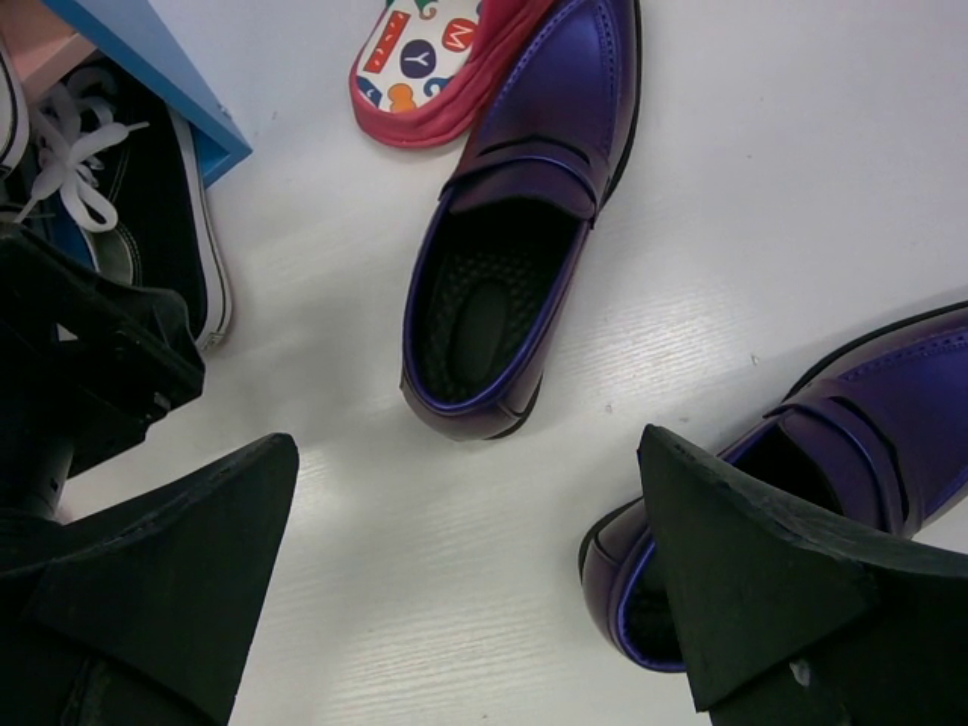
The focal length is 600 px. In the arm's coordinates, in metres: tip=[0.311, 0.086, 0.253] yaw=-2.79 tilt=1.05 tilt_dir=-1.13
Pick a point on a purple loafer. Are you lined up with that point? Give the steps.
Purple loafer: at (533, 182)
Where the gripper would land if lowered vertically: (542, 459)
Gap right in the picture ≈ 0.009 m
Gap up in the picture ≈ 0.132 m
Picture right, in the arm's axes = (cos(yaw), sin(yaw)) = (cos(-2.79), sin(-2.79)) = (-0.939, -0.344)
Picture up, in the arm's axes = (-sin(yaw), cos(yaw)) = (0.344, -0.939)
Move = gap right × picture right + gap up × picture up = 0.009 × (-0.939, -0.344) + 0.132 × (0.344, -0.939) = (0.037, -0.127) m
Target = tip + move = (0.311, 0.086) + (0.037, -0.127) = (0.348, -0.041) m
Distance to move = √(0.037² + (-0.127)²) = 0.132 m
Lined up (within 0.02 m)? 0.132 ≥ 0.02, so no
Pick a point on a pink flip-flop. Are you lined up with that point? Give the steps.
Pink flip-flop: at (434, 56)
Where the gripper would land if lowered vertically: (542, 459)
Gap right in the picture ≈ -0.054 m
Gap up in the picture ≈ 0.248 m
Picture right, in the arm's axes = (cos(yaw), sin(yaw)) = (cos(-2.79), sin(-2.79)) = (-0.939, -0.344)
Picture up, in the arm's axes = (-sin(yaw), cos(yaw)) = (0.344, -0.939)
Move = gap right × picture right + gap up × picture up = -0.054 × (-0.939, -0.344) + 0.248 × (0.344, -0.939) = (0.136, -0.214) m
Target = tip + move = (0.311, 0.086) + (0.136, -0.214) = (0.447, -0.128) m
Distance to move = √(0.136² + (-0.214)²) = 0.254 m
Lined up (within 0.02 m)? 0.254 ≥ 0.02, so no
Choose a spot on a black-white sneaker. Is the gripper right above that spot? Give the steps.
Black-white sneaker: at (115, 158)
Where the gripper would land if lowered vertically: (542, 459)
Gap right in the picture ≈ -0.257 m
Gap up in the picture ≈ 0.192 m
Picture right, in the arm's axes = (cos(yaw), sin(yaw)) = (cos(-2.79), sin(-2.79)) = (-0.939, -0.344)
Picture up, in the arm's axes = (-sin(yaw), cos(yaw)) = (0.344, -0.939)
Move = gap right × picture right + gap up × picture up = -0.257 × (-0.939, -0.344) + 0.192 × (0.344, -0.939) = (0.307, -0.092) m
Target = tip + move = (0.311, 0.086) + (0.307, -0.092) = (0.618, -0.006) m
Distance to move = √(0.307² + (-0.092)²) = 0.320 m
Lined up (within 0.02 m)? 0.320 ≥ 0.02, so no
